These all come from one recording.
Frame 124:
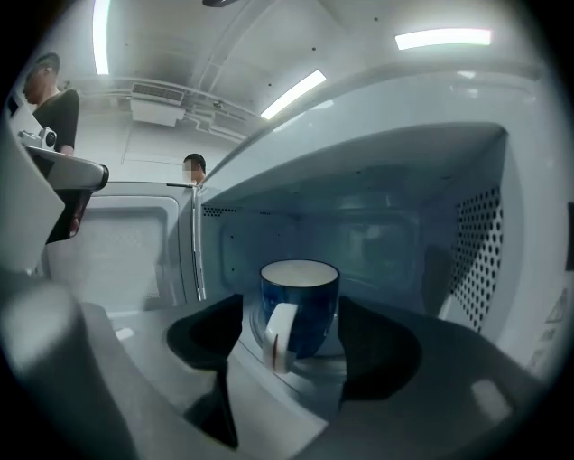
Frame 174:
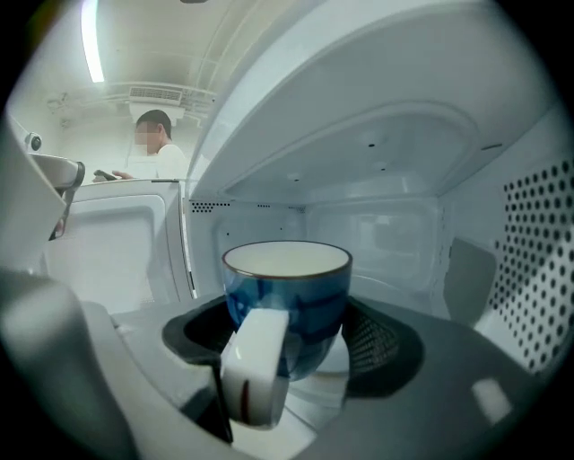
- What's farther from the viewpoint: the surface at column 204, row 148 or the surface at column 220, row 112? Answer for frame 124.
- The surface at column 204, row 148
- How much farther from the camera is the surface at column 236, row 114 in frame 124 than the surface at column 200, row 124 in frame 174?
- 0.32 meters
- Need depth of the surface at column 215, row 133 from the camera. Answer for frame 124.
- 2.24 meters
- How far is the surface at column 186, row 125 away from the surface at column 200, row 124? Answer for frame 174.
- 0.51 meters
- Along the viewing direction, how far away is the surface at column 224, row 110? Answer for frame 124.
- 2.10 meters
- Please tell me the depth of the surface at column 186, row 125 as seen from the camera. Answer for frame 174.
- 2.13 meters
